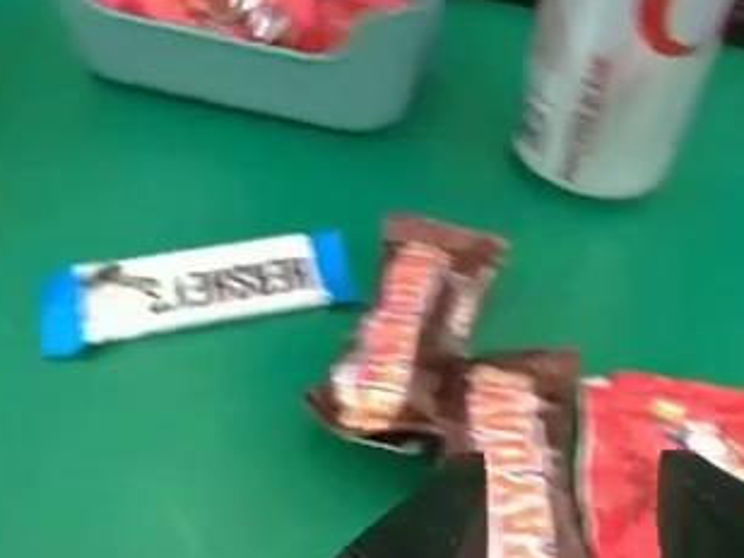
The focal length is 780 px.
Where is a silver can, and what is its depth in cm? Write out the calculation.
Location: (622, 42)
Edges: (536, 25), (713, 63)
Span in pixels = sqrt((713 - 536)**2 + (63 - 25)**2) = 181 px
Real span ~ 6.3 cm
Distance from the camera = focal length * real span / span in pixels = 780 * 6.3 / 181 = 27.1 cm
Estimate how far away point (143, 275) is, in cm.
24.4
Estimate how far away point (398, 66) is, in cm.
29.6
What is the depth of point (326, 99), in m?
0.30
